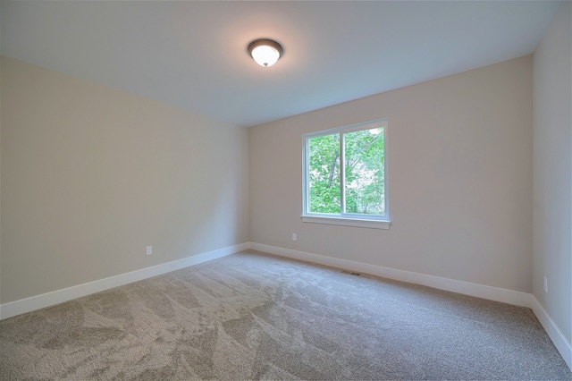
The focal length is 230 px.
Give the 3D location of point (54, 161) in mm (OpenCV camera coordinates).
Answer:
(-2539, -319, 2527)

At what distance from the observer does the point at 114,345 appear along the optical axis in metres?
1.81

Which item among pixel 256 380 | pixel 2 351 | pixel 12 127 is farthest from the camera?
pixel 12 127

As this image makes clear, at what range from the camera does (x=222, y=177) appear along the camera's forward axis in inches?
171

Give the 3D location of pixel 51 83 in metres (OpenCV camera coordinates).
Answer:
(-2.56, -1.16, 2.51)

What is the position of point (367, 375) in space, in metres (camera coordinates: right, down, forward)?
(0.53, 1.20, 1.50)

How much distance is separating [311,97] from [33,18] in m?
2.80

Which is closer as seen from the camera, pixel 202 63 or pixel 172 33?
pixel 172 33

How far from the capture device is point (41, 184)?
2.44 metres

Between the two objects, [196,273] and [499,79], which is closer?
[499,79]

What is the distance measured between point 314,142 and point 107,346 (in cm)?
362

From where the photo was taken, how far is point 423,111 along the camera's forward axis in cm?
290

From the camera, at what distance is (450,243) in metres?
2.73

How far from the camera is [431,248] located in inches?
112

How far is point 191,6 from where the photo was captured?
5.50 ft

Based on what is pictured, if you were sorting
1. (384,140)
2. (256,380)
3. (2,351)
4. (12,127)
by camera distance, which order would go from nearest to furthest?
(256,380)
(2,351)
(12,127)
(384,140)

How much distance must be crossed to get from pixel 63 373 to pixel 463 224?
3.80m

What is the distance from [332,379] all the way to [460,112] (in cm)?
297

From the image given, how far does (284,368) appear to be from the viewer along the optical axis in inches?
61.3

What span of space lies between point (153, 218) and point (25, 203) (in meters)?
1.28

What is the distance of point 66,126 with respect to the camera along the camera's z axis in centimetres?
261

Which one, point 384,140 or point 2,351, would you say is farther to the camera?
point 384,140

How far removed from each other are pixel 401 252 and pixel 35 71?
15.4 ft
